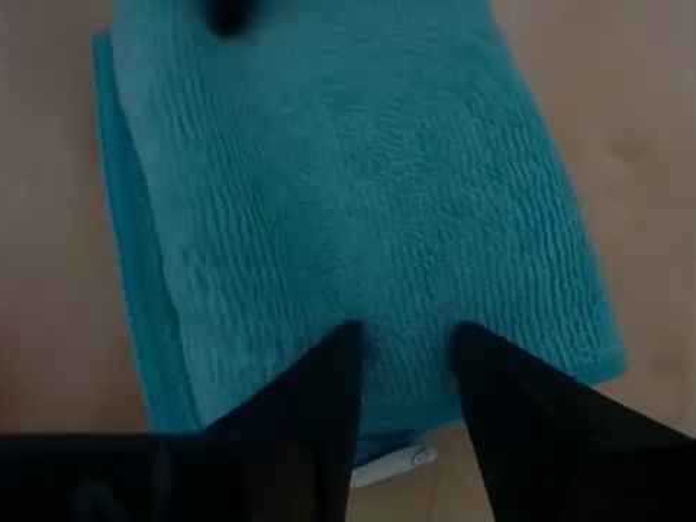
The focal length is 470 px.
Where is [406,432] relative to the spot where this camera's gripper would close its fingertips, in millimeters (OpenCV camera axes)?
(-1, 22, 5)

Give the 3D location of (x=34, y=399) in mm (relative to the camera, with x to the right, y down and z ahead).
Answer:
(-68, 30, 104)

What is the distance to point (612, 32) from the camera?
0.159 m

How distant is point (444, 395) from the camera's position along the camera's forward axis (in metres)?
0.109

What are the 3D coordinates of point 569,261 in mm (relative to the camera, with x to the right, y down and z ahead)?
(56, 0, 115)

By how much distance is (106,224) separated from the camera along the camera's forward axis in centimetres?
11.5

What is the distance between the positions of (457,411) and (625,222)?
83mm

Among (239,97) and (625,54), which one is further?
(625,54)

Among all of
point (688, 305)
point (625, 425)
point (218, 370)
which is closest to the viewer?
point (625, 425)

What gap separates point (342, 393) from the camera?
0.074 m

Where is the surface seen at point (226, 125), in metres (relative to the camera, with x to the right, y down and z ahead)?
(-0.027, -0.031, 0.109)

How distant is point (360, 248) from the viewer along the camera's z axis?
0.364 ft

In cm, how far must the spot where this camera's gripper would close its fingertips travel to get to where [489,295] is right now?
2.2

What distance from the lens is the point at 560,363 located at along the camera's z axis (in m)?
0.112

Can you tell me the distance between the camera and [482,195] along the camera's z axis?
0.115 m

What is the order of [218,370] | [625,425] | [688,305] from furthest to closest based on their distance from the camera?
[688,305] > [218,370] > [625,425]

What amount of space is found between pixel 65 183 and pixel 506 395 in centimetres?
10.9

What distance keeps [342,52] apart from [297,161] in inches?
1.22

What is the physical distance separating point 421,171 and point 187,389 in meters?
0.073

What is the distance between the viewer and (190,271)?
0.102 metres

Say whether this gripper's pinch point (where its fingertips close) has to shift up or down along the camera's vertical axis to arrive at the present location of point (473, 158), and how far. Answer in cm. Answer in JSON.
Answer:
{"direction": "up", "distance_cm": 4.6}

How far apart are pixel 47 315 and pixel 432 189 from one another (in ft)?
0.307

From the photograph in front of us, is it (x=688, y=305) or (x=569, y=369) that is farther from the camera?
(x=688, y=305)

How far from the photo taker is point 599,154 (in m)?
0.146

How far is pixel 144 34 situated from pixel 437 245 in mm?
82

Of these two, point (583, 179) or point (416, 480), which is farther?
point (583, 179)

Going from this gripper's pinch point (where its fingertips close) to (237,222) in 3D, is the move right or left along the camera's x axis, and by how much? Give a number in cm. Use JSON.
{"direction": "left", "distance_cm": 4.0}
